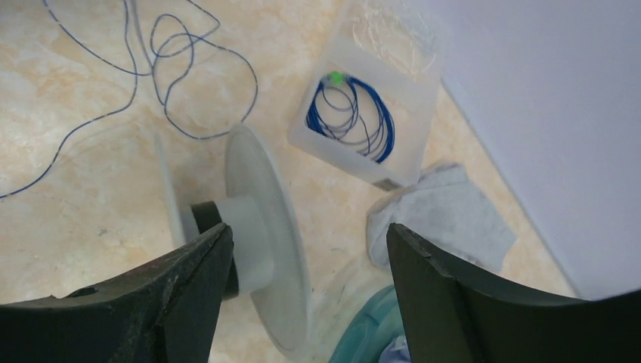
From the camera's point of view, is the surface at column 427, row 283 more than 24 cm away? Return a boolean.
False
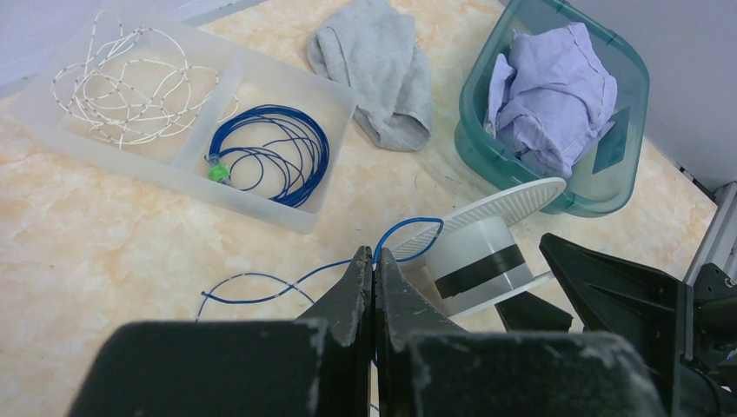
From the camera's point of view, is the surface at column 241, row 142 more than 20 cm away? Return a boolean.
True
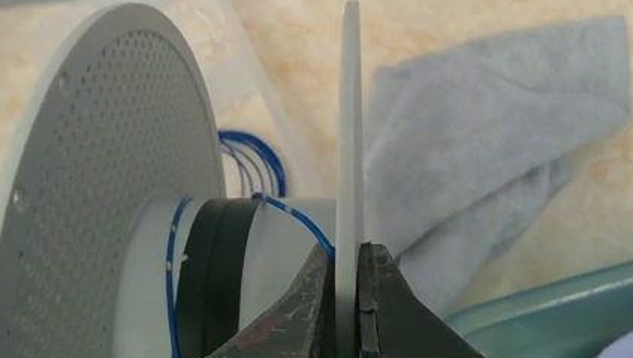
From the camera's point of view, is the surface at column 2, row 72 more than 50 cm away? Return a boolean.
True
